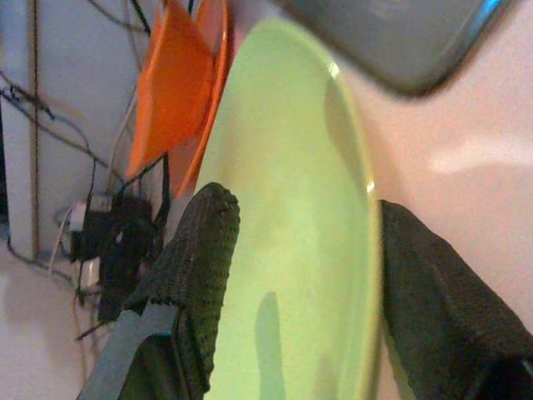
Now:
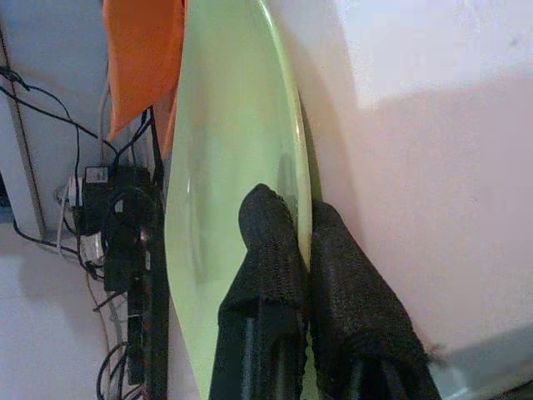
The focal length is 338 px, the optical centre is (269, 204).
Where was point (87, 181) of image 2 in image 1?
[91, 208]
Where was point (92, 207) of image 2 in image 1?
[90, 234]
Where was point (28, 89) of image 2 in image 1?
[53, 119]
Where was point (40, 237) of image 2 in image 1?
[32, 258]
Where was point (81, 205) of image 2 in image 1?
[81, 231]
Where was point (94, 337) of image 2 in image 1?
[71, 368]
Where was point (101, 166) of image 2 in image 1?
[106, 195]
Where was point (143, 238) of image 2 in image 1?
[142, 271]
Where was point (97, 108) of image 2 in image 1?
[113, 141]
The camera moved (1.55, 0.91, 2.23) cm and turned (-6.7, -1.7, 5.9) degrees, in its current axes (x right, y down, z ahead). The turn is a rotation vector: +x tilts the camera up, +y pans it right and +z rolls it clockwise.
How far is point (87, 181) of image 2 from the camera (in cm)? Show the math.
In image 1: (91, 208)
Lens distortion: small
Corrected for the turn = (91, 208) rotated by (6.7, 1.7, -5.9) degrees = (103, 186)
Parallax in x = 103 − 87 = 16 px
Pixels from centre = 103 − 269 = -166 px
Depth = (focal length × move right − pixels from centre × move ahead) / parallax = (338 × 1.55 − (-166) × 2.23) / 16 = (523.9 − (-370.18)) / 16 = 894.08 / 16 = 55.9 cm
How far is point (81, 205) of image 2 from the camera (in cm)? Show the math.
In image 1: (81, 231)
Lens distortion: small
Corrected for the turn = (81, 231) rotated by (6.7, 1.7, -5.9) degrees = (97, 210)
Parallax in x = 97 − 81 = 16 px
Pixels from centre = 97 − 269 = -172 px
Depth = (focal length × move right − pixels from centre × move ahead) / parallax = (338 × 1.55 − (-172) × 2.23) / 16 = (523.9 − (-383.56)) / 16 = 907.46 / 16 = 56.7 cm
